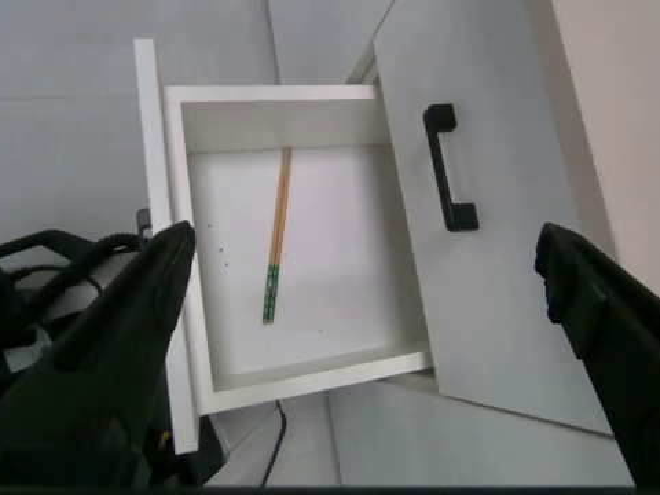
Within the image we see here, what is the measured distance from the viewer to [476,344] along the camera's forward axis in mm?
355

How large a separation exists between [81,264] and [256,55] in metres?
0.588

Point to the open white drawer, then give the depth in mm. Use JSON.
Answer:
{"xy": [219, 248], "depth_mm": 572}

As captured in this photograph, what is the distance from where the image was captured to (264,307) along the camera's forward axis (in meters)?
0.571

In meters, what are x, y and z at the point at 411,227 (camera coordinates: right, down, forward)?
(0.079, -0.019, 0.439)

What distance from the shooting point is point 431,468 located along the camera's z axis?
1.493 ft

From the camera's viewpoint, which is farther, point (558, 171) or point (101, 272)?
point (101, 272)

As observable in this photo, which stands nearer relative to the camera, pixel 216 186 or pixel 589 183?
pixel 589 183

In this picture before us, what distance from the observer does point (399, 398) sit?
0.518 metres

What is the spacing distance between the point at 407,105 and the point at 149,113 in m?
0.241

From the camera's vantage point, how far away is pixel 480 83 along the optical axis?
31.5cm

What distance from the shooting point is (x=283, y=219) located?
1.951 feet

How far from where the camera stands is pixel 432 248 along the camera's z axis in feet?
1.333

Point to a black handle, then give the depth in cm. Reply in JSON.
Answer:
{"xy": [442, 164], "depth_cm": 34.3}

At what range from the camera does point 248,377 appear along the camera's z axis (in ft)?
1.666

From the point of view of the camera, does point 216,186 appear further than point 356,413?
No

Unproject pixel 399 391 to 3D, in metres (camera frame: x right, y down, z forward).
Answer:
(0.079, 0.167, 0.516)

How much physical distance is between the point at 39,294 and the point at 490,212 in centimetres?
61.1

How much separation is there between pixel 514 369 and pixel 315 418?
0.608 m
